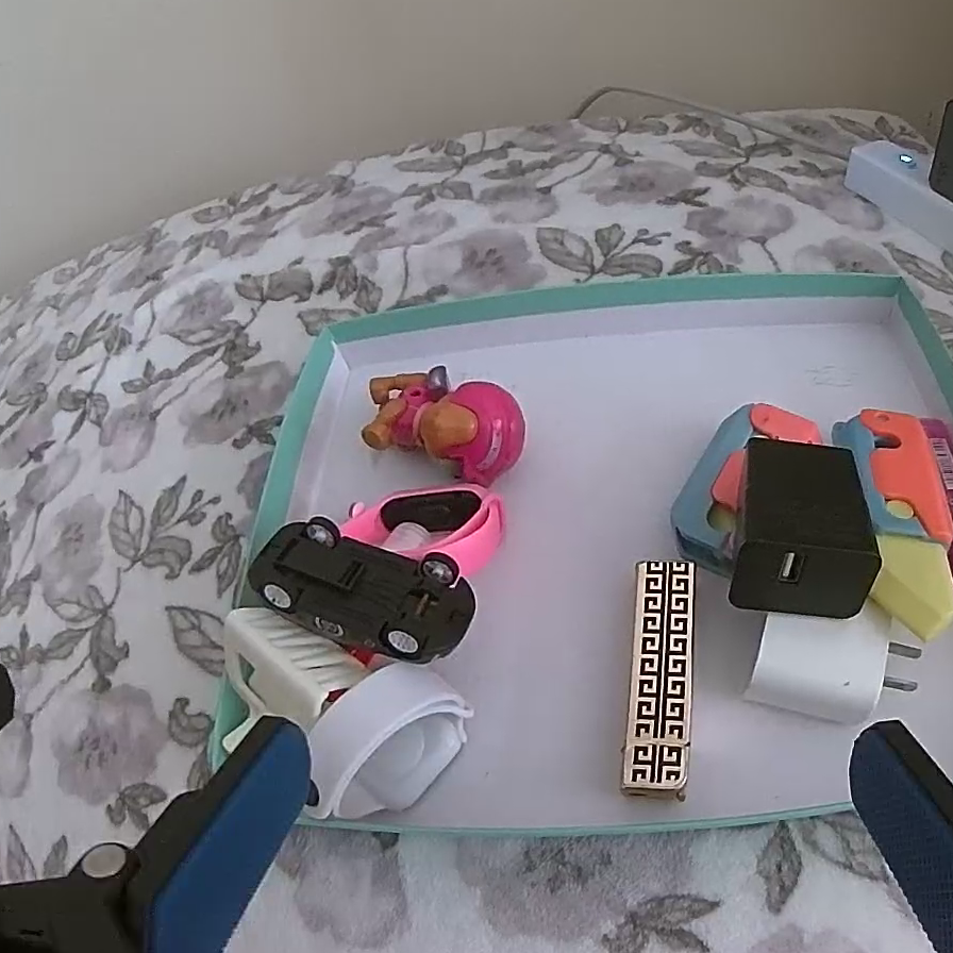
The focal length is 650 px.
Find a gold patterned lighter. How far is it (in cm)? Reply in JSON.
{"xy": [659, 675], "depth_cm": 20.8}
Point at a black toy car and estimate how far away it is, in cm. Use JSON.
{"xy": [364, 590], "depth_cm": 20.1}
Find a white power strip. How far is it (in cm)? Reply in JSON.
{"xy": [925, 202], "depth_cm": 33.1}
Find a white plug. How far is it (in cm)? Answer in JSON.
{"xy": [819, 670], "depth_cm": 18.9}
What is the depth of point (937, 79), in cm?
43.4
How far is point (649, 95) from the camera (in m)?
0.45
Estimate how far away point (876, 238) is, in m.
0.35
